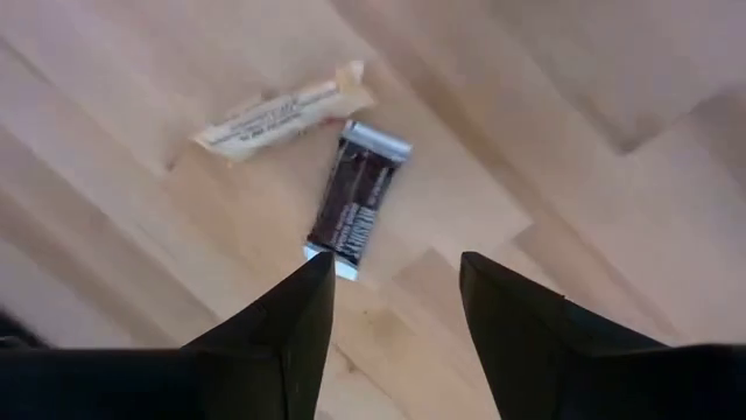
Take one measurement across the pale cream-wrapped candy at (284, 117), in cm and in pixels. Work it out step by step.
Actual size ≈ 1.8 cm
Opposite edges: (276, 97), (293, 137)
Size in pixels = √((293 - 276)² + (137 - 97)²) = 43 px
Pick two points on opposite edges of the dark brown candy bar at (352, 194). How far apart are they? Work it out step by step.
Actual size ≈ 2.7 cm
Opposite edges: (327, 183), (380, 206)
Size in pixels = √((380 - 327)² + (206 - 183)²) = 58 px
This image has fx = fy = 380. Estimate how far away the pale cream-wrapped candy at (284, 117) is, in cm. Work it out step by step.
Distance = focal length · actual size / size in pixels = 380 · 1.8 / 43 = 15.9 cm
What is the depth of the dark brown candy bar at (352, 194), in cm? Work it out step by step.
Distance = focal length · actual size / size in pixels = 380 · 2.7 / 58 = 17.7 cm
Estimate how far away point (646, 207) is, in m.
0.16
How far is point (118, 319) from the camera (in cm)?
25.7
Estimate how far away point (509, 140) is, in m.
0.16
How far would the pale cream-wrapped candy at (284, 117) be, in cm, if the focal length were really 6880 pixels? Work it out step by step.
Distance = focal length · actual size / size in pixels = 6880 · 1.8 / 43 = 288.0 cm
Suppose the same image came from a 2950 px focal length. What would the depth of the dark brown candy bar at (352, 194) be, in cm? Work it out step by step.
Distance = focal length · actual size / size in pixels = 2950 · 2.7 / 58 = 137.3 cm
